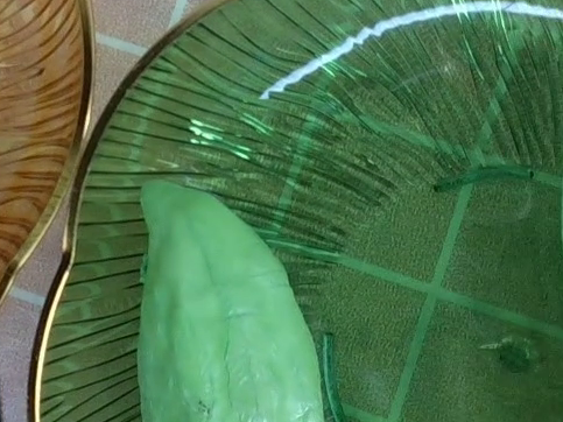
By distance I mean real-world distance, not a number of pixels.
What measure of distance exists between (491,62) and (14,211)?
136 millimetres

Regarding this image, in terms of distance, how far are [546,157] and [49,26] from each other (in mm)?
143

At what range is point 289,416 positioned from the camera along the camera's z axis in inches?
10.38

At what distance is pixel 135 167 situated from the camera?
27.9cm

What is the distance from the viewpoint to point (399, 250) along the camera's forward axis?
12.07 inches

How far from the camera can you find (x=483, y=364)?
0.305m

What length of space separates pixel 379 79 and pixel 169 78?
0.059 meters

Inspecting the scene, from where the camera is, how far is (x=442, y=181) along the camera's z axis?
30.4cm

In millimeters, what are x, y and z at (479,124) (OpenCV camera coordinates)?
(56, -25, 300)

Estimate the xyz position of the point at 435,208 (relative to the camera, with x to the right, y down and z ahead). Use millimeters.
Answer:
(44, -1, 305)

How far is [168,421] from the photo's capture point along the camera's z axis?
26.4 cm

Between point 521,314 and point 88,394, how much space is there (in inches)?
4.83

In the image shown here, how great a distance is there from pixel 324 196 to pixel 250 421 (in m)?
0.074

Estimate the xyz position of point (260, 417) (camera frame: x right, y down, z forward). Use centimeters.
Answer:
(-0.5, 5.0, 26.1)

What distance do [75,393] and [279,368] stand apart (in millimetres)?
58

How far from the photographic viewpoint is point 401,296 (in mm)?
307

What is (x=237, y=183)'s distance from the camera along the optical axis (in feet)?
0.966

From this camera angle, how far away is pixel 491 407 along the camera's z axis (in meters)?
0.305
